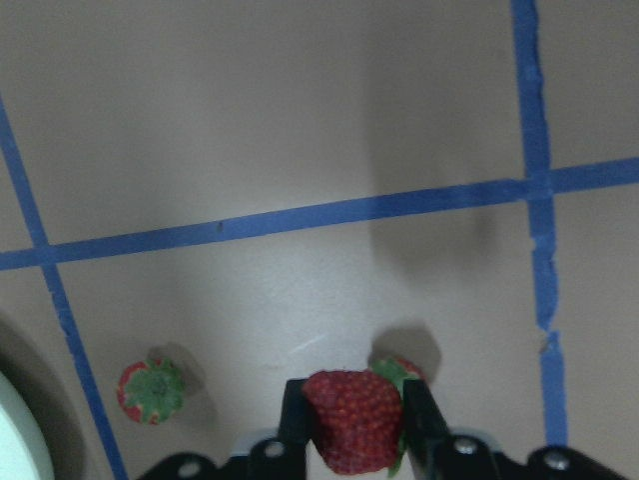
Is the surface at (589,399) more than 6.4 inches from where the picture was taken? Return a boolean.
True

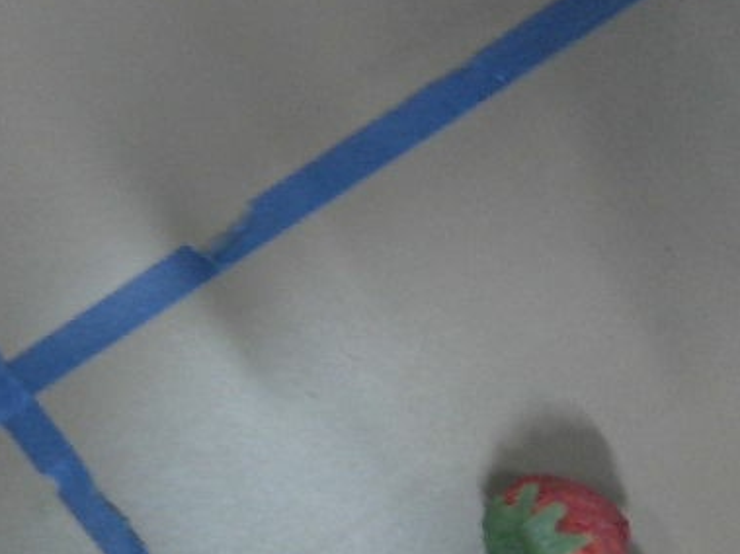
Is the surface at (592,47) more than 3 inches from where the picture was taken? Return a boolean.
True

